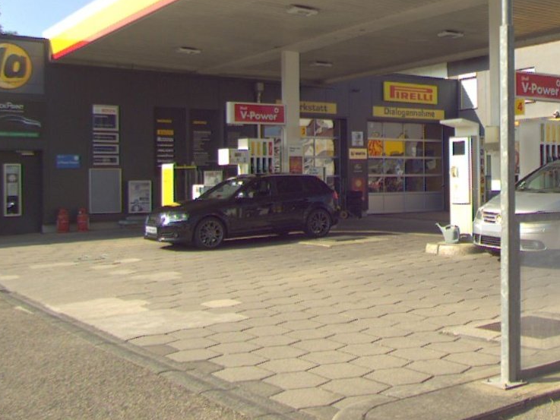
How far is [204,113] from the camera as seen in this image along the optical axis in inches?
938

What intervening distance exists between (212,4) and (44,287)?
7.02 metres

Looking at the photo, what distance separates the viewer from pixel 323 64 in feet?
76.7

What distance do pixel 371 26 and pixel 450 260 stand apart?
24.2ft

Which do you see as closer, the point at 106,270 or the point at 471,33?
the point at 106,270

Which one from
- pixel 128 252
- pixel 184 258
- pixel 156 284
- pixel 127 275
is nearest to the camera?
pixel 156 284

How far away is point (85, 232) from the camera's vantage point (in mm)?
20395

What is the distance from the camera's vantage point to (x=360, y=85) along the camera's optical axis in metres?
26.8

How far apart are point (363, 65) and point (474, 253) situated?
13.1 m

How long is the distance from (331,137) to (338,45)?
8482 millimetres

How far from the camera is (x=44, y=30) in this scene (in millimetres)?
22009

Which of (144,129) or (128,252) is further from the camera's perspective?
(144,129)

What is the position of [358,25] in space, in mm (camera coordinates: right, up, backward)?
(1755, 3986, -16705)

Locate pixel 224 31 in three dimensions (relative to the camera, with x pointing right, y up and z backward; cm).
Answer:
(-128, 411, -1830)

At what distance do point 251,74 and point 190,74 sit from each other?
2.46 m

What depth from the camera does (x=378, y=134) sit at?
33627 millimetres

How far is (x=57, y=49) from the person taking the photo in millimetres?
21073

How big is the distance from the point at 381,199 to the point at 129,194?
379 inches

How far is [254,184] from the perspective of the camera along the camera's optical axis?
674 inches

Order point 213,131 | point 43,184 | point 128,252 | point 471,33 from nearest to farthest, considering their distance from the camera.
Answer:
point 128,252
point 471,33
point 43,184
point 213,131

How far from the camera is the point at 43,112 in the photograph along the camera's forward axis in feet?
71.3

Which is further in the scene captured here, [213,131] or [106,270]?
[213,131]

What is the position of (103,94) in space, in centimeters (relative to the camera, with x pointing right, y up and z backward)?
(-490, 319, -2247)
